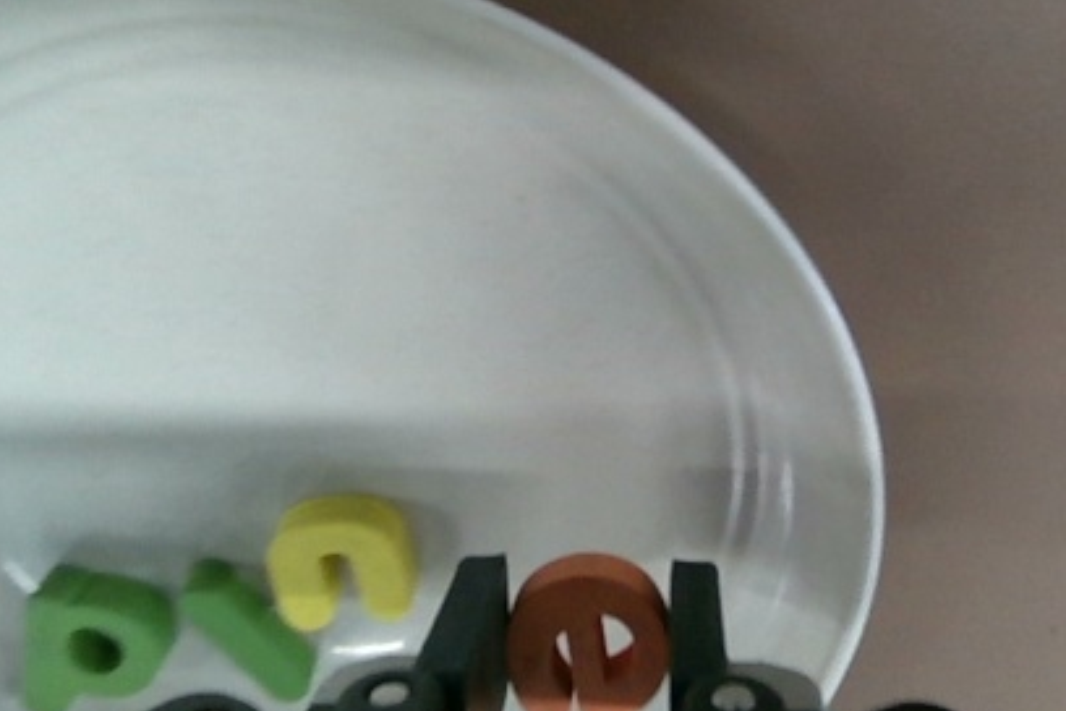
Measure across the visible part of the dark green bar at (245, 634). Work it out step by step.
Actual span ≈ 1.2 cm
Opposite edges: (225, 657), (271, 607)
Span in the image = √((271 − 225)² + (657 − 607)²) = 68 px
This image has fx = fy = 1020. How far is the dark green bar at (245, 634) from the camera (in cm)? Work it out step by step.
Depth = focal length × actual span ÷ span in the image = 1020 × 1.2 ÷ 68 = 18.0 cm
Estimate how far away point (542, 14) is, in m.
0.155
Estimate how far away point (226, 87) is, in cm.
15.0
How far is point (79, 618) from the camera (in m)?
0.180
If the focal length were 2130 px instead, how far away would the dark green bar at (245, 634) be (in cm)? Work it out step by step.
Depth = focal length × actual span ÷ span in the image = 2130 × 1.2 ÷ 68 = 37.6 cm
